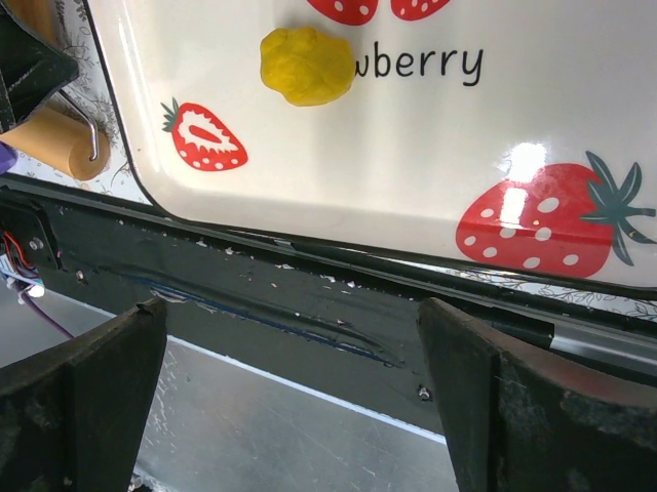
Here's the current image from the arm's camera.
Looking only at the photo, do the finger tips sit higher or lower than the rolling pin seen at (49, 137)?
Lower
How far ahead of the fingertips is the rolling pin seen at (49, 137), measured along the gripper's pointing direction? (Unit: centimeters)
About 19.0 cm
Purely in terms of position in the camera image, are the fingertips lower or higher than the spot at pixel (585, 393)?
Higher
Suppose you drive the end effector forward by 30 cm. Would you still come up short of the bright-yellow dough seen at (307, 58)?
Nope
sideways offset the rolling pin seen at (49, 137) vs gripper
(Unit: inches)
Left: 7.1 in
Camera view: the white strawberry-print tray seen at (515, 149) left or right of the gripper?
Right
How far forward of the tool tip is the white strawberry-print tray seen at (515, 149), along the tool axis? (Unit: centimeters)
About 9.3 cm
